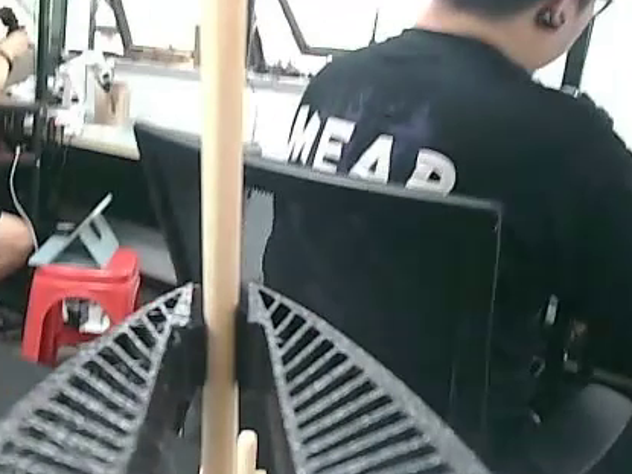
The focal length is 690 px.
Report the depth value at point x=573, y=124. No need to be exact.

Roughly 66 centimeters.

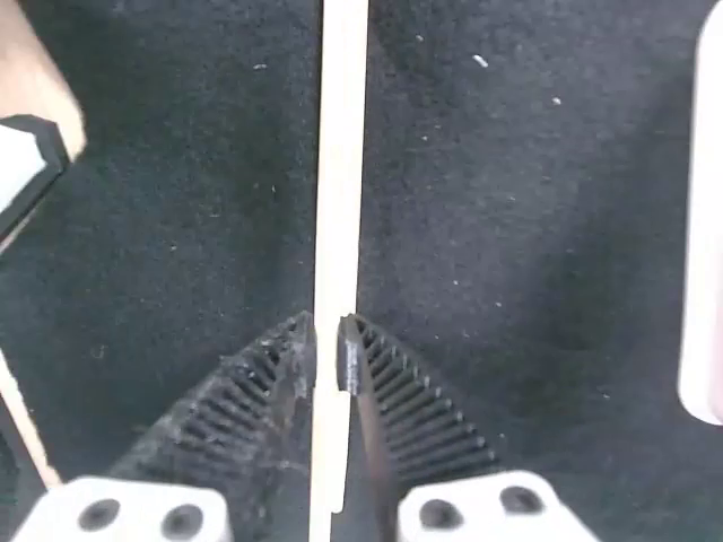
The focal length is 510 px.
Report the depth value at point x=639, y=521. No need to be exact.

Roughly 20 centimeters.

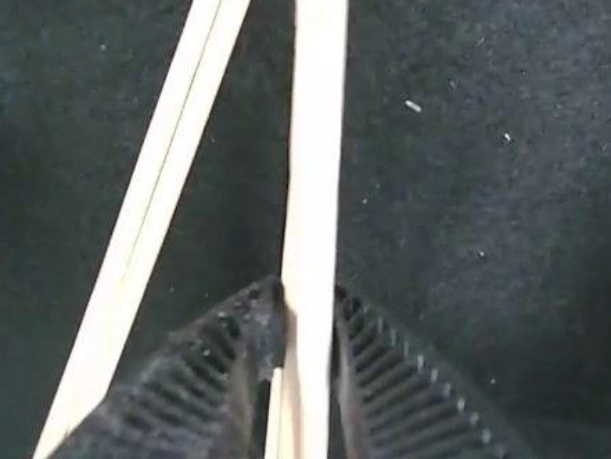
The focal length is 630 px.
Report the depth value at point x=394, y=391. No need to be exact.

Roughly 10 centimeters.

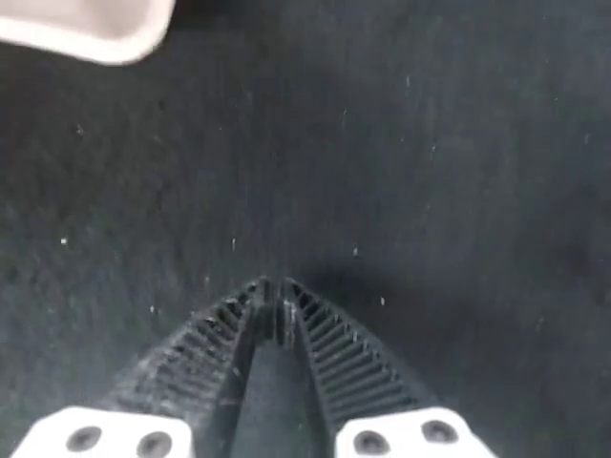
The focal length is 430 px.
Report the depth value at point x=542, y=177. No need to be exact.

Roughly 15 centimeters.

